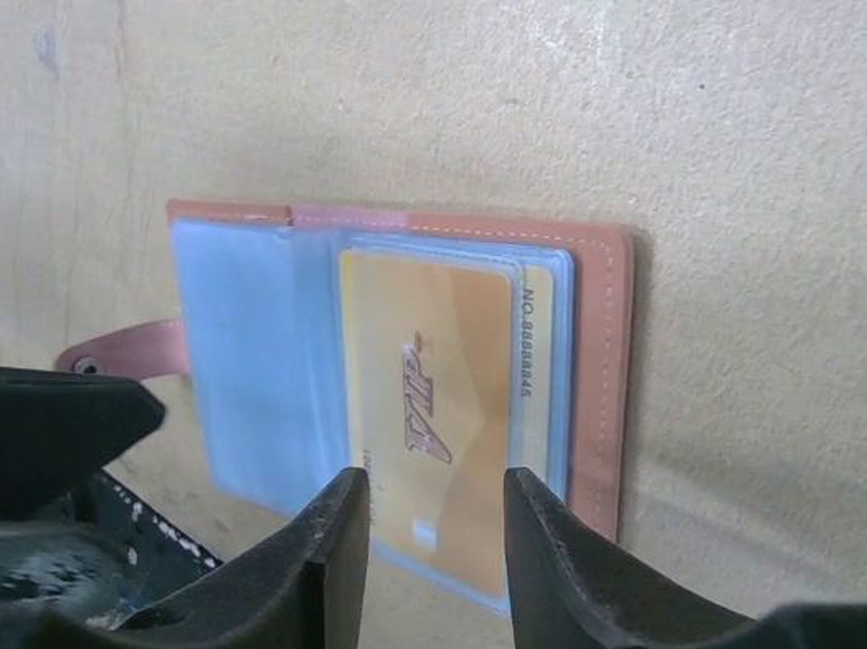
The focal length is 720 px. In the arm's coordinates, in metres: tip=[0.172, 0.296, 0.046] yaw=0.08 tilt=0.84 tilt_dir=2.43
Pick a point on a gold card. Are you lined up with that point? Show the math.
Gold card: at (426, 309)
Where the gripper would land if it went straight down: (513, 439)
Error right in the image: about -0.024 m
Error up in the image: about 0.029 m
Image right, in the arm's axes = (cos(yaw), sin(yaw)) = (cos(0.08), sin(0.08)) = (0.997, 0.080)
Image up, in the arm's axes = (-sin(yaw), cos(yaw)) = (-0.080, 0.997)
Move = error right * image right + error up * image up = -0.024 * (0.997, 0.080) + 0.029 * (-0.080, 0.997) = (-0.026, 0.027) m
New position = tip + move = (0.172, 0.296) + (-0.026, 0.027) = (0.146, 0.323) m
Length of the move = sqrt((-0.026)^2 + 0.027^2) = 0.037 m
Lined up (within 0.02 m)? 0.037 >= 0.02, so no
